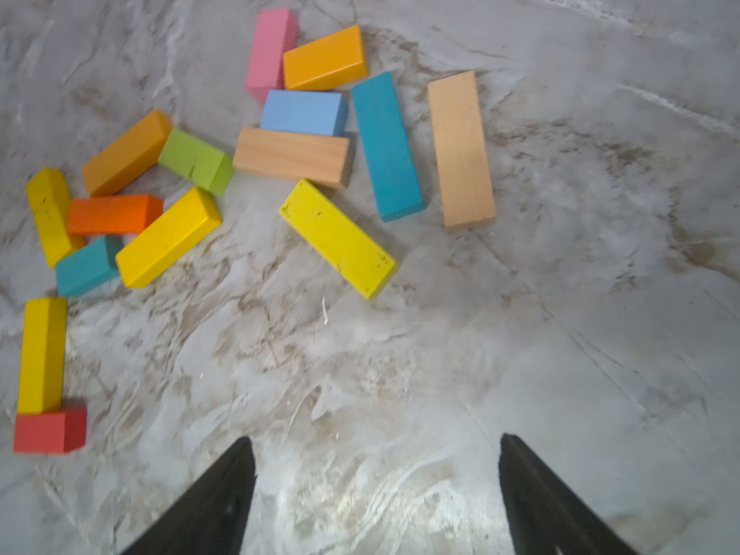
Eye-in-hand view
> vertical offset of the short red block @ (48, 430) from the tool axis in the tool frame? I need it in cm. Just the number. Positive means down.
12.8
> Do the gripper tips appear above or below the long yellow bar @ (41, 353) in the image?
below
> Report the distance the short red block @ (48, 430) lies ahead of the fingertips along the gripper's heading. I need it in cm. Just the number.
10.8
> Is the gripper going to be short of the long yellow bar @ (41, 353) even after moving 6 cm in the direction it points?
yes
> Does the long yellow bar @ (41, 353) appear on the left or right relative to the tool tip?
left
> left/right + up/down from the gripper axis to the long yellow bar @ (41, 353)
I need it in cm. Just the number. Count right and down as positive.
-28.8, 8.5
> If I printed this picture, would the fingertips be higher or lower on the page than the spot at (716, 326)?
lower
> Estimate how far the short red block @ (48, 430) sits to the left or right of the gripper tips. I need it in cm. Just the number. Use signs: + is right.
-26.7
